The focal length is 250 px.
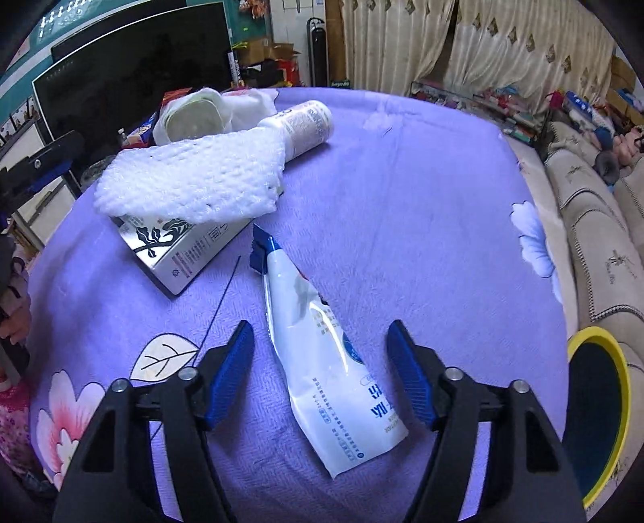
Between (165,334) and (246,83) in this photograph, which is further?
(246,83)

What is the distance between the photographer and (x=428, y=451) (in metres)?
0.09

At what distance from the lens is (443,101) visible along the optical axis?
5.611 feet

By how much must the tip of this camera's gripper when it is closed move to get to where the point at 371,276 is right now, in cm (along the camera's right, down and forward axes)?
(3.0, -2.8, 1.5)

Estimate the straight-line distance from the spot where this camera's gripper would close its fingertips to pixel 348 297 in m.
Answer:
0.02

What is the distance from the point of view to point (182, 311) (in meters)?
0.14

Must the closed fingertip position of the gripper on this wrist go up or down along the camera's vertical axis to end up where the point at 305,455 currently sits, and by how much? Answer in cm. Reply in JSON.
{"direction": "down", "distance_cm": 5.3}

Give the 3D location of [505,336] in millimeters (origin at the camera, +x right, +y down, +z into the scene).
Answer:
(113, 44, 114)

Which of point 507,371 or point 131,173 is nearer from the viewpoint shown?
point 507,371

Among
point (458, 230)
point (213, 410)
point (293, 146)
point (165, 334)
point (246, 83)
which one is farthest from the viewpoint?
point (246, 83)

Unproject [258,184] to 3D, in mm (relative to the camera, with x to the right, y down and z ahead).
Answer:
(-34, -44, 130)

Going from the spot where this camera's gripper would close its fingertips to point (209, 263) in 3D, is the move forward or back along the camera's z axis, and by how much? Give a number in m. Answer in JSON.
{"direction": "forward", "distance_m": 0.026}

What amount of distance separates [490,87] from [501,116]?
1.435 ft

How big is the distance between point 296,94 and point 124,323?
0.34m

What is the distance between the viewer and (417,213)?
17.2 centimetres

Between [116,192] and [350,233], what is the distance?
170mm

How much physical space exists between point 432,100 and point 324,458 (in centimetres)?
253.9

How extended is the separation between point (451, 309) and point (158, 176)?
0.664 feet

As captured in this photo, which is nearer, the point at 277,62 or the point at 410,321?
the point at 410,321

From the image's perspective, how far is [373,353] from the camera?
118 mm

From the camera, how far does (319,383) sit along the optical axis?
3.77 inches

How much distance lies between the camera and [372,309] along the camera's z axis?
13.2 centimetres

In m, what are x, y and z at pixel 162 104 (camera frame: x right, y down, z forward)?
(-0.183, -0.184, 0.200)

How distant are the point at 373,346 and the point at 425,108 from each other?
0.30 metres

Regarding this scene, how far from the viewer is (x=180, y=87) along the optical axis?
120.4 cm

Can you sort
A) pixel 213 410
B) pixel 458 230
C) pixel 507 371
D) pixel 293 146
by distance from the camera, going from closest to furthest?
1. pixel 213 410
2. pixel 507 371
3. pixel 458 230
4. pixel 293 146

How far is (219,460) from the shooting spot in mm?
86
